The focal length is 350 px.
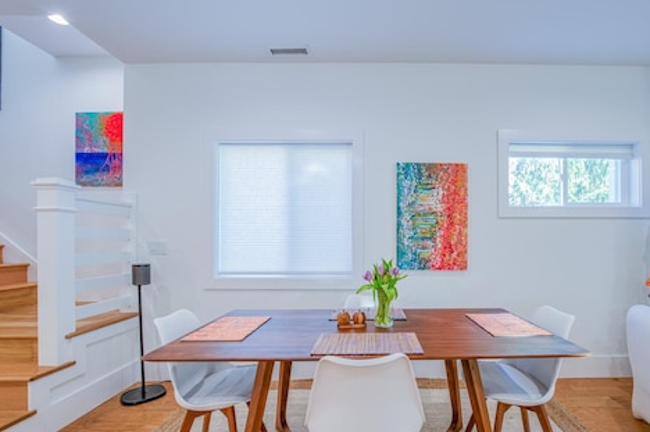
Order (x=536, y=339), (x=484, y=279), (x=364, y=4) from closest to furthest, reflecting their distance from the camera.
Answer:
(x=536, y=339) < (x=364, y=4) < (x=484, y=279)

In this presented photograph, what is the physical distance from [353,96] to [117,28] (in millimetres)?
1820

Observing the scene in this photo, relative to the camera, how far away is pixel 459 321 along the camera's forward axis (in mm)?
1937

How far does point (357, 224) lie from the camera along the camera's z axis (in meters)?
3.11

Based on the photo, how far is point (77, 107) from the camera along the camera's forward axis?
396 cm

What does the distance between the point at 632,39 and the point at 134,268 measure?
4284 mm

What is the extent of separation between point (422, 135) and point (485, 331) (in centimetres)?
194

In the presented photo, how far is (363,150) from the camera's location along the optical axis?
10.4 feet

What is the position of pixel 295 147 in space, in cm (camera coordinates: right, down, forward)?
(-24, -60, 332)

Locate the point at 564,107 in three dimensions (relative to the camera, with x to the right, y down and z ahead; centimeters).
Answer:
(218, -97, 298)

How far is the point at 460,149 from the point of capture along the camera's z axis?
3058 millimetres

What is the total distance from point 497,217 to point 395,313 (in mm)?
1506

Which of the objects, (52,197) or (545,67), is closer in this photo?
(52,197)

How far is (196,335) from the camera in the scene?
1.83 m

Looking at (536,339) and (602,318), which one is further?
(602,318)

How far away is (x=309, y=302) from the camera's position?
3.13 meters

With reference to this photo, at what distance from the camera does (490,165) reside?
9.86 feet

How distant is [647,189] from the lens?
9.24ft

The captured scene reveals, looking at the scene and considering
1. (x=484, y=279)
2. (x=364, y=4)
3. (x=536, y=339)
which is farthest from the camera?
(x=484, y=279)

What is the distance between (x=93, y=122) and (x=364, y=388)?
12.6 feet

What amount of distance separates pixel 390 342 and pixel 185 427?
3.49ft

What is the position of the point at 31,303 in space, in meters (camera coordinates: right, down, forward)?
(-2.72, 0.86, 3.68)
